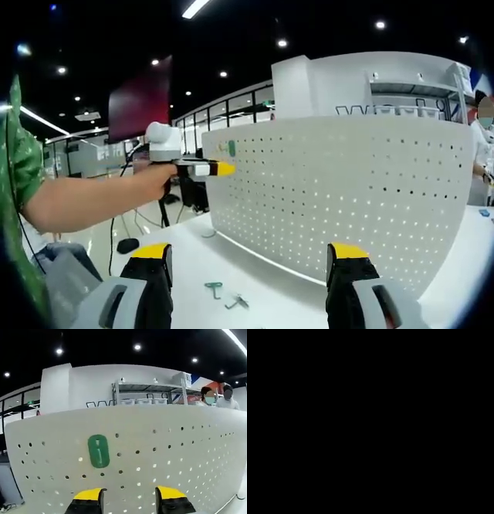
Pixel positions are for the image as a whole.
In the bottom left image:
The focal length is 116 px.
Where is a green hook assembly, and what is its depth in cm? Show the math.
Location: (98, 451)
Edge pixels: (88, 452), (108, 449)
Size in pixels = √((108 - 88)² + (452 - 449)²) = 20 px
Actual size ≈ 2.7 cm
Distance from the camera = focal length · actual size / size in pixels = 116 · 2.7 / 20 = 15.7 cm
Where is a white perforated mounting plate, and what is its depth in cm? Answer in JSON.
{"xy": [179, 459], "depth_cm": 17.7}
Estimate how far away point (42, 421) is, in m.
0.125
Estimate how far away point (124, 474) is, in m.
0.158
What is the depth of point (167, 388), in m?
2.389
